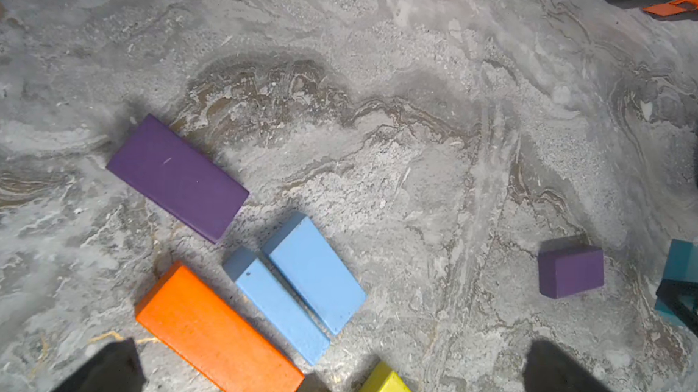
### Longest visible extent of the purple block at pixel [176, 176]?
5.9 centimeters

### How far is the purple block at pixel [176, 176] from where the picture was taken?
19.0 centimeters

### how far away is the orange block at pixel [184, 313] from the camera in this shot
19.0 centimeters

